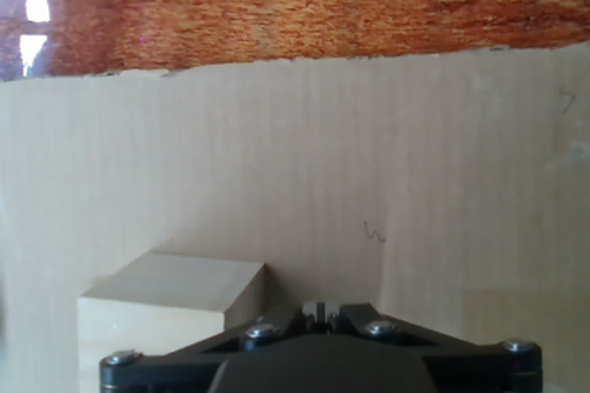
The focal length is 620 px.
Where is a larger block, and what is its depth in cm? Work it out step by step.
Location: (177, 298)
Edges: (78, 345), (249, 262)
Size in the image = sqrt((249 - 78)^2 + (345 - 262)^2) = 190 px
True size: about 7.9 cm
Distance = focal length * true size / size in the image = 620 * 7.9 / 190 = 25.8 cm
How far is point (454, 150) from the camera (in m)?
0.275
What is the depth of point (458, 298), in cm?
28.1
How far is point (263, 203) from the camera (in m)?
0.290
